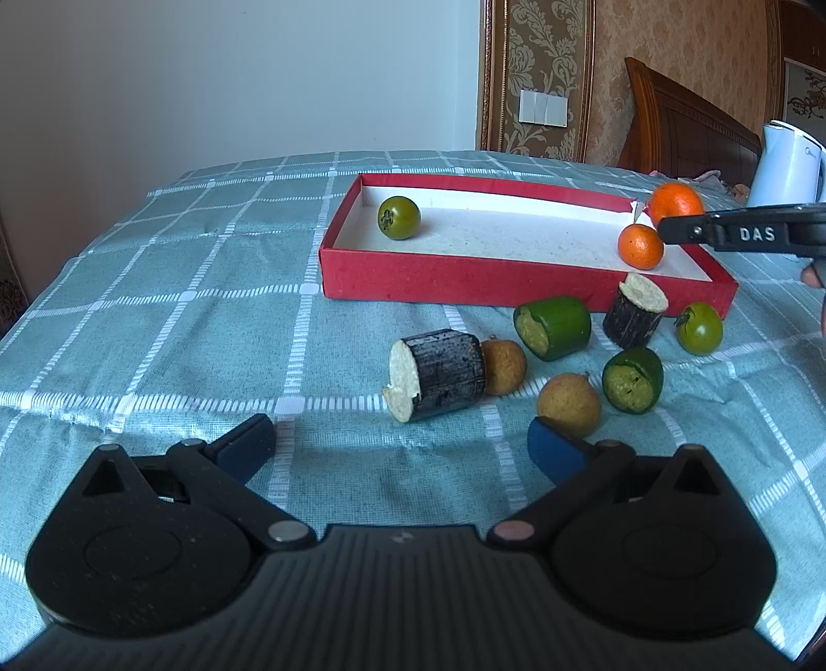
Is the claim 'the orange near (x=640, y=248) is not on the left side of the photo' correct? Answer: yes
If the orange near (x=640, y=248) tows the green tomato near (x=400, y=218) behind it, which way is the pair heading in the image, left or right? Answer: right
